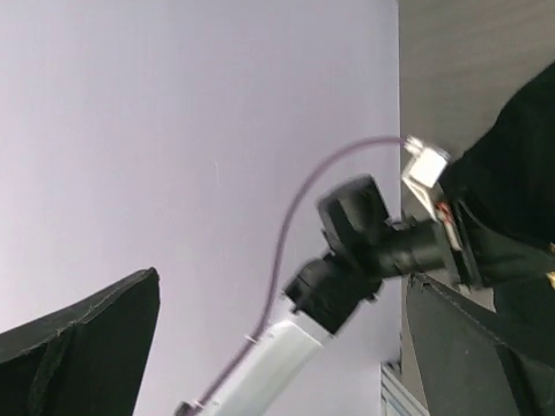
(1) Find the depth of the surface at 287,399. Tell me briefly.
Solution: The surface at 287,399 is at a depth of 0.86 meters.
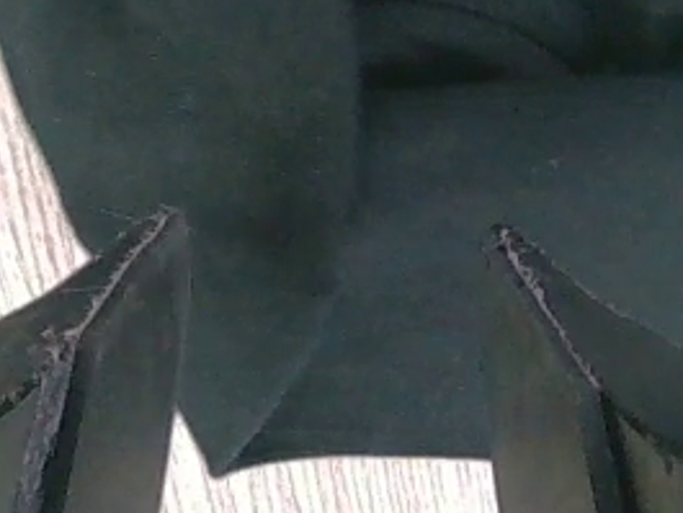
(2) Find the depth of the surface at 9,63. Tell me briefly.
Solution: The surface at 9,63 is at a depth of 0.18 meters.
